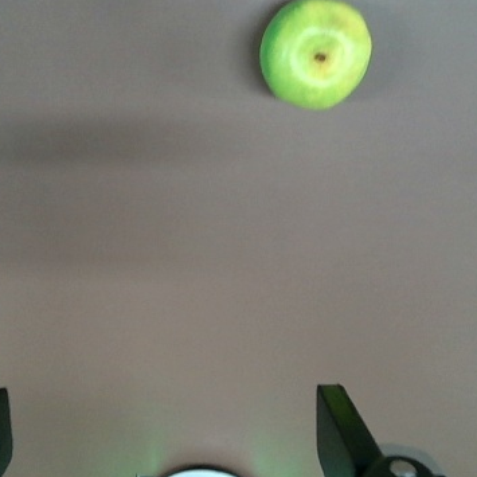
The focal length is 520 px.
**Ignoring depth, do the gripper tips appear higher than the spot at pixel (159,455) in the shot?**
Yes.

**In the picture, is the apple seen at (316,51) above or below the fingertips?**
In the picture, the apple seen at (316,51) is above the fingertips.

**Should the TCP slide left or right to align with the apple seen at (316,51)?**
Right.

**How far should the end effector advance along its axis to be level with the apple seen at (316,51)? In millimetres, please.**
215mm ahead.

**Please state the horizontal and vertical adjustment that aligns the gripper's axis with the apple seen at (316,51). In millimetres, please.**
It's 95mm to the right and 144mm up in the gripper's frame.

